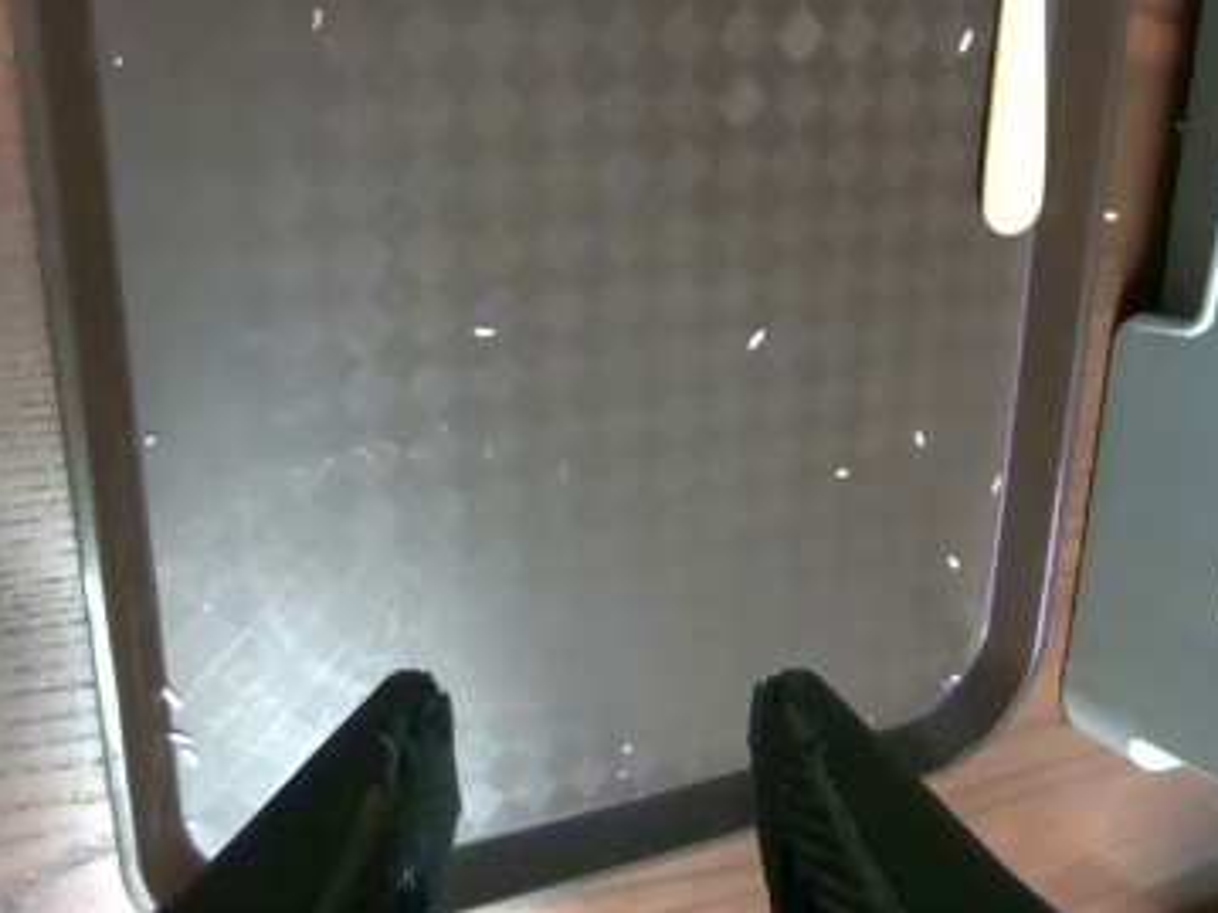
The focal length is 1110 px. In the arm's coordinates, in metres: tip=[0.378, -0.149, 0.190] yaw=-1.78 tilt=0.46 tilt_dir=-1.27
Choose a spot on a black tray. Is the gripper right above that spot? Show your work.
Black tray: pixel (503, 96)
Spot straight below the gripper: (272, 297)
Error right in the picture ~ 0.059 m
Error up in the picture ~ 0.048 m
Picture right, in the arm's axes = (cos(yaw), sin(yaw)) = (cos(-1.78), sin(-1.78)) = (-0.208, -0.978)
Picture up, in the arm's axes = (-sin(yaw), cos(yaw)) = (0.978, -0.208)
Move = error right * picture right + error up * picture up = 0.059 * (-0.208, -0.978) + 0.048 * (0.978, -0.208) = (0.035, -0.068) m
Goal = tip + move = (0.378, -0.149) + (0.035, -0.068) = (0.413, -0.217) m
Length of the move = sqrt(0.035**2 + (-0.068)**2) = 0.076 m
Lined up (within 0.02 m)? 0.076 >= 0.02, so no
